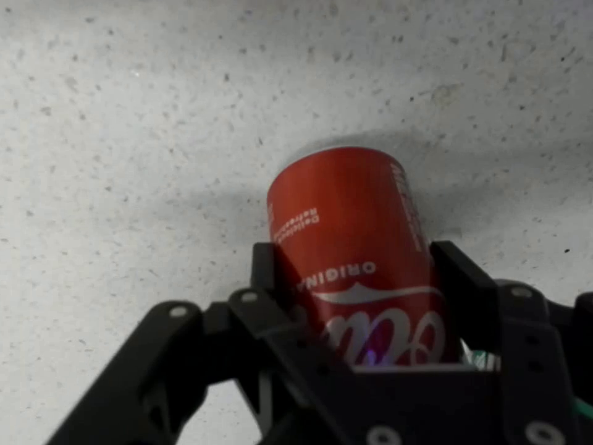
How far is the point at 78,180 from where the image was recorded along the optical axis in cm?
17.4

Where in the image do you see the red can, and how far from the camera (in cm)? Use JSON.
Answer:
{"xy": [344, 198], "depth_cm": 15.4}

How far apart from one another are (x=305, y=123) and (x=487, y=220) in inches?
4.25

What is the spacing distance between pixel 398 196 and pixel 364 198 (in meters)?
0.01

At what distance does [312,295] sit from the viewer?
14.1 cm

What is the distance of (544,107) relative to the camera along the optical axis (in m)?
0.18

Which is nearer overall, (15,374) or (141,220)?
(141,220)

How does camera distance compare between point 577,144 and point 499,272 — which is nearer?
point 577,144

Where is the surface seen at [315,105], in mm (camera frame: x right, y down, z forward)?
(7, -43, 168)

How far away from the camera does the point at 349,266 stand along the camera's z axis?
0.14 m

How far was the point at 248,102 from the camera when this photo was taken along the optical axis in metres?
0.16

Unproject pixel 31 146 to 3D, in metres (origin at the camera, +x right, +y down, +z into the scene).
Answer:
(-0.099, -0.028, 0.162)

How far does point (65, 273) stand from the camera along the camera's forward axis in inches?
8.16

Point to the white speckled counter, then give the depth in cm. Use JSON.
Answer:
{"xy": [57, 186], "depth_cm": 17.5}

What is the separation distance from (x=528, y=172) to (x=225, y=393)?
8.80 inches

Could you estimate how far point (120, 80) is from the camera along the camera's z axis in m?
0.15

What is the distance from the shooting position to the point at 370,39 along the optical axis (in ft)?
0.51

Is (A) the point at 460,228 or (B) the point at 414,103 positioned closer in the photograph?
(B) the point at 414,103

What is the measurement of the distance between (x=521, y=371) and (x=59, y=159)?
163 millimetres
